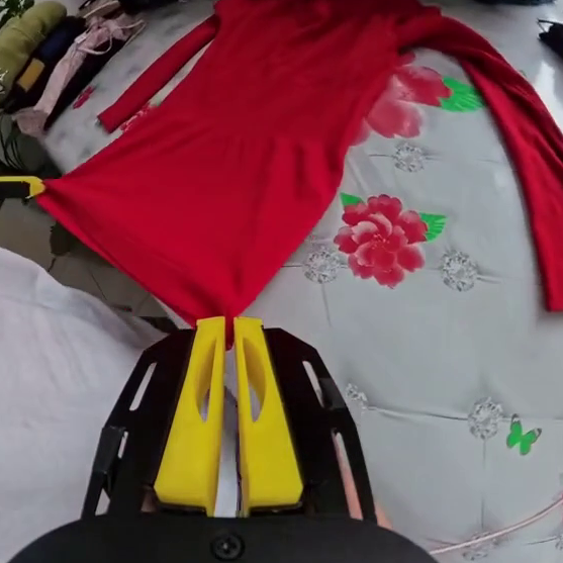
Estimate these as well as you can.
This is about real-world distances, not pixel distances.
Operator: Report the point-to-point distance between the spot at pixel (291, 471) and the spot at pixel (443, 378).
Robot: 7.1 inches
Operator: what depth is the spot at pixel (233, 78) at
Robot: 12.8 inches
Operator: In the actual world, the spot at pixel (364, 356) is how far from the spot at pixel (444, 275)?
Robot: 3.5 inches
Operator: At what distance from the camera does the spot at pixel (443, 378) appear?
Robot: 7.5 inches
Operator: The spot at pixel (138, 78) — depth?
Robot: 15.8 inches
